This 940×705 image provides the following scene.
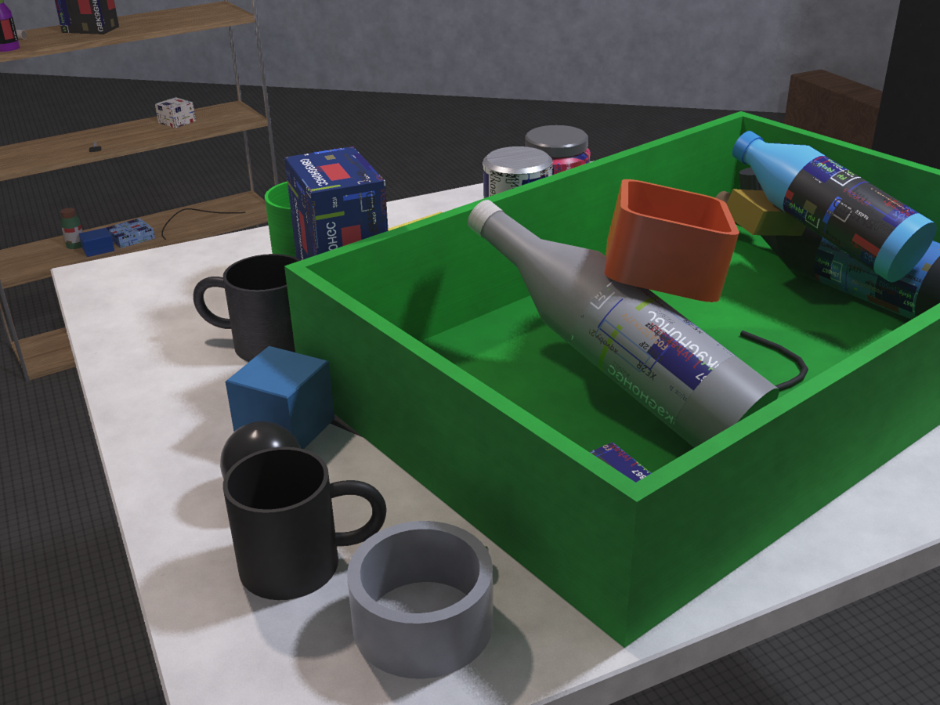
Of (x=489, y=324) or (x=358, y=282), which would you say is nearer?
(x=358, y=282)

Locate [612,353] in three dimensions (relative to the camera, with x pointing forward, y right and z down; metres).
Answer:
(0.807, 0.112, 0.001)

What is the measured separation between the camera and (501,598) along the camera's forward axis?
27.23 inches

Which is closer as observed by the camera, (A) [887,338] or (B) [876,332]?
(A) [887,338]

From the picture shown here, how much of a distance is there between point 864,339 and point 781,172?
176mm

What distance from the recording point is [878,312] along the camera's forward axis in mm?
1007

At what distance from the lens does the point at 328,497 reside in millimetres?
686

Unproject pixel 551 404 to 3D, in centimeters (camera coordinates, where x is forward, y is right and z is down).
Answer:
(88.1, 7.0, 4.5)

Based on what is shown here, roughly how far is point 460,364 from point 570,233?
208 mm

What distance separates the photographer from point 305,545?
2.219ft

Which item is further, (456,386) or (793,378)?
(793,378)

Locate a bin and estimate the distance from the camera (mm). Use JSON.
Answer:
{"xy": [670, 244], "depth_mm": 792}

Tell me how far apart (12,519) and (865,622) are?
5.003ft

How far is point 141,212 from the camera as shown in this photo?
123.26 inches

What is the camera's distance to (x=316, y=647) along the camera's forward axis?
65.8 centimetres

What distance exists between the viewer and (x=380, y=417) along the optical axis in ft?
2.67

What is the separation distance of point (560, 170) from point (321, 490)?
572mm

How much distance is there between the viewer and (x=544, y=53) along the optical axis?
389.5 centimetres
